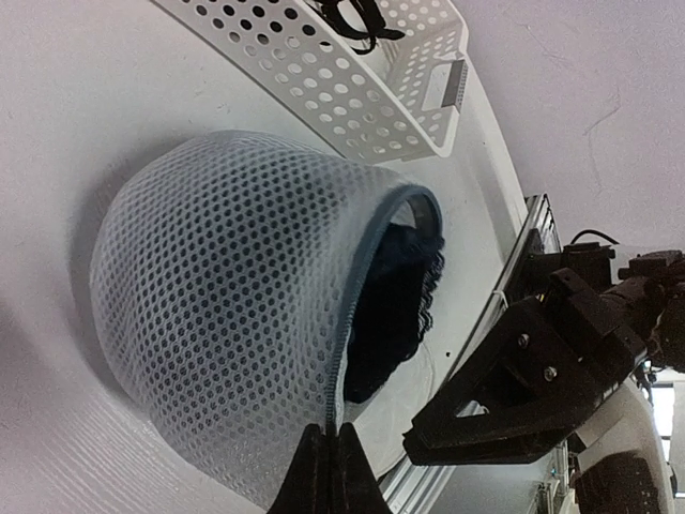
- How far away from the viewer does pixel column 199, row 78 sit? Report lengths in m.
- Maybe 0.214 m.
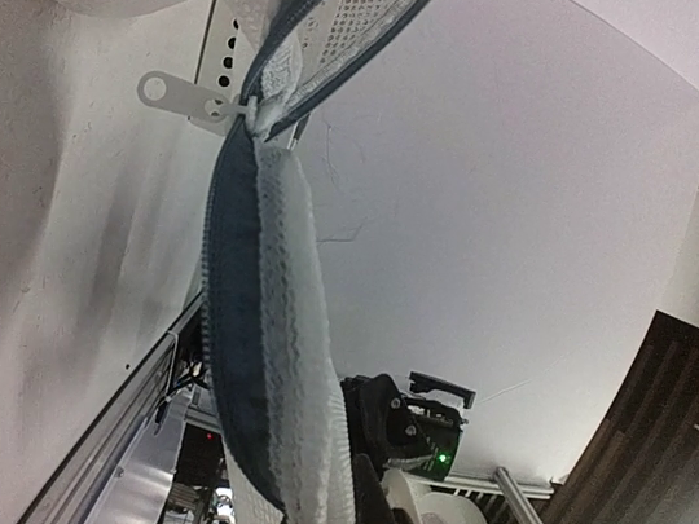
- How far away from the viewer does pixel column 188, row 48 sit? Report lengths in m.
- Maybe 0.247 m.
